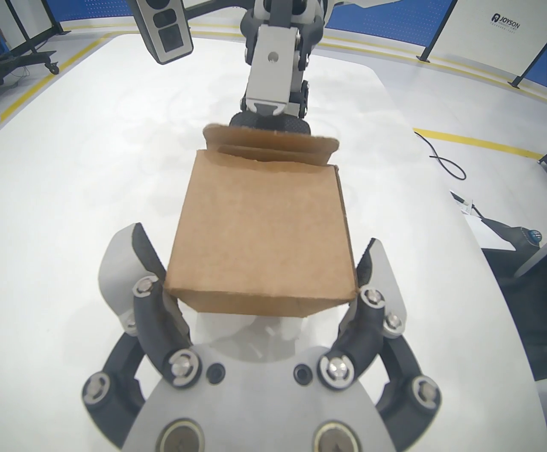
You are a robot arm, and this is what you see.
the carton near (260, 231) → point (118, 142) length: 24.5 cm
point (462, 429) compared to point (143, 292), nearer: point (143, 292)
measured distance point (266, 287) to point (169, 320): 3.8 cm
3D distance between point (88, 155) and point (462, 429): 41.4 cm
